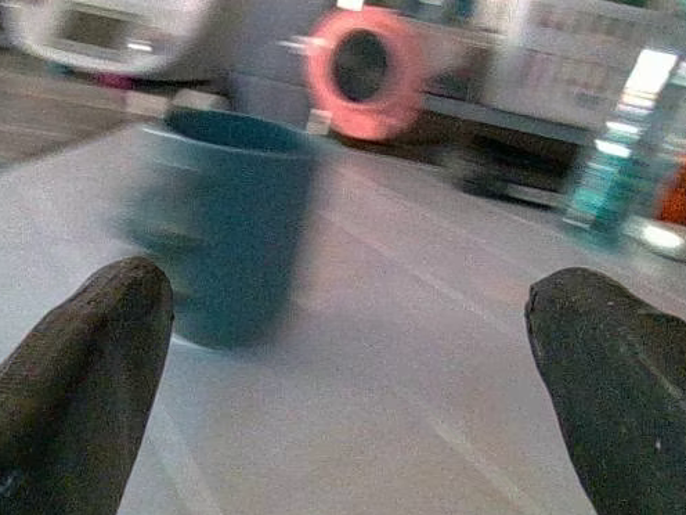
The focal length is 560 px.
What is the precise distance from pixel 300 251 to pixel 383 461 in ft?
0.280

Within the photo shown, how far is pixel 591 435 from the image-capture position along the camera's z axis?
0.276 ft

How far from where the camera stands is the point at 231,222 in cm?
19.6

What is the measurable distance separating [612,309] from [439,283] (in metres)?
0.256

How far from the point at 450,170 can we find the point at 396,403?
17.10 inches

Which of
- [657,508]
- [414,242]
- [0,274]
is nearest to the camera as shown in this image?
[657,508]

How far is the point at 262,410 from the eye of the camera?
0.644 ft

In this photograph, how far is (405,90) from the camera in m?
0.639

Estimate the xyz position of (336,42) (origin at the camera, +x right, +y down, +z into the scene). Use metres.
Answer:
(-0.008, -0.245, 0.641)

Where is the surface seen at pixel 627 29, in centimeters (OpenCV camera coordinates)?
(30.5, -24.5, 62.1)

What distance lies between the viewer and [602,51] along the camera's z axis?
63.2cm

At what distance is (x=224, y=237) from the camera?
19.8cm

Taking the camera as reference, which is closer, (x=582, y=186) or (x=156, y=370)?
(x=156, y=370)

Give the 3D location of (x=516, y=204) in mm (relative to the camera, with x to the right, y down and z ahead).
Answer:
(172, -53, 571)

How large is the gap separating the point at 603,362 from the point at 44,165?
0.409 metres

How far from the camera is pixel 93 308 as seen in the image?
0.245 ft

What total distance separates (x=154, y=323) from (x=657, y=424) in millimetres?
72

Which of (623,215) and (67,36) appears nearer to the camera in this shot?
(623,215)

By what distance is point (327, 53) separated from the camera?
0.647m

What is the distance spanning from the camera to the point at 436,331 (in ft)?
0.915

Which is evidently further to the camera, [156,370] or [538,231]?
[538,231]

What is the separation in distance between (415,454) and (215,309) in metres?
0.089

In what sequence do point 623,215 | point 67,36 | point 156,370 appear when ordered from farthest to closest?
point 67,36 > point 623,215 > point 156,370
